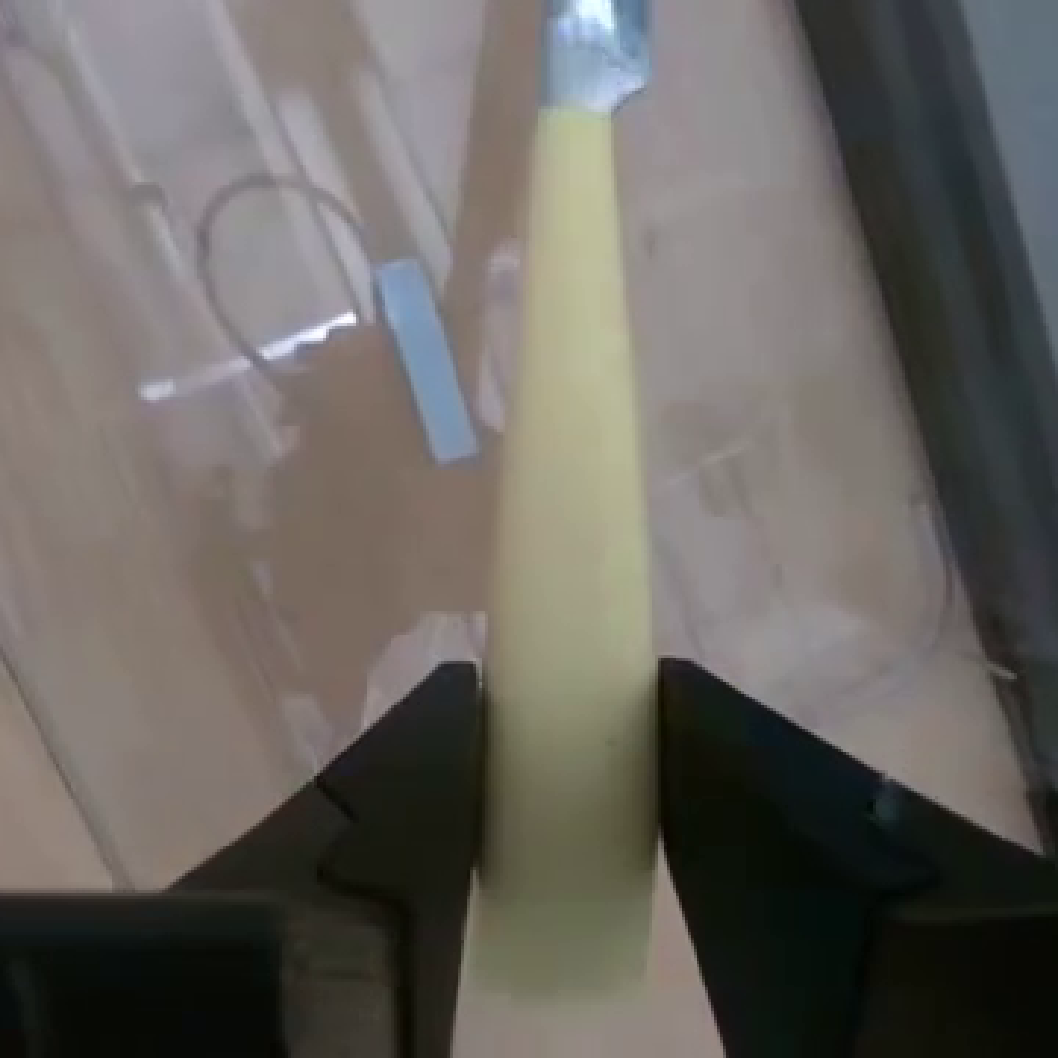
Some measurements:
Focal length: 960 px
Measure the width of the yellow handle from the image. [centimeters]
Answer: 1.7 cm.
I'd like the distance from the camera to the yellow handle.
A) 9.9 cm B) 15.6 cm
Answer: A)
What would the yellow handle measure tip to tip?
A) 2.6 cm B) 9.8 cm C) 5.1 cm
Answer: B)
